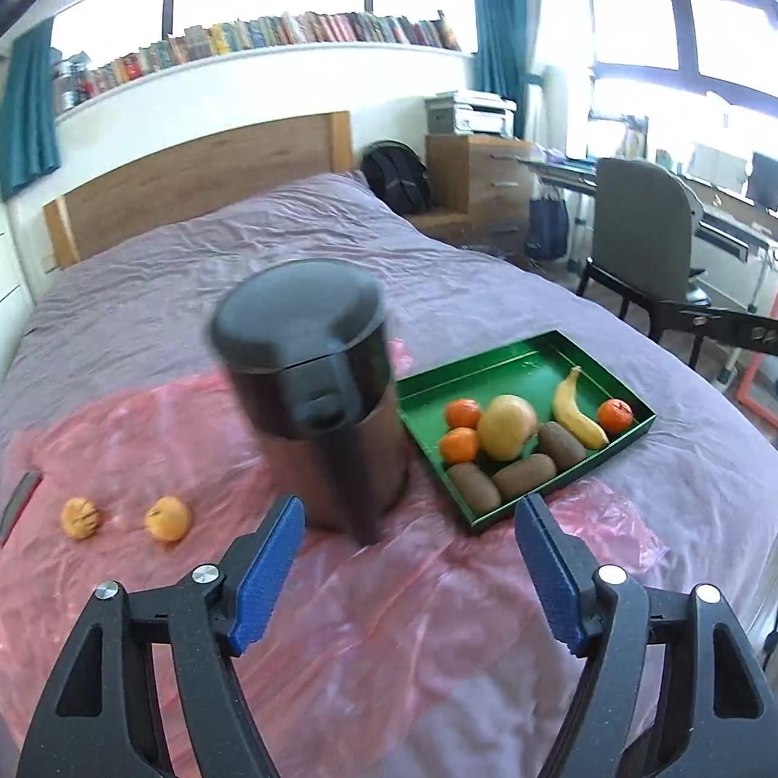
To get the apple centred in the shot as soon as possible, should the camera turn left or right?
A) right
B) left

A

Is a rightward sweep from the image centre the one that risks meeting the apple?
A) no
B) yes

B

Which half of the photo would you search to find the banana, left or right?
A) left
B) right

B

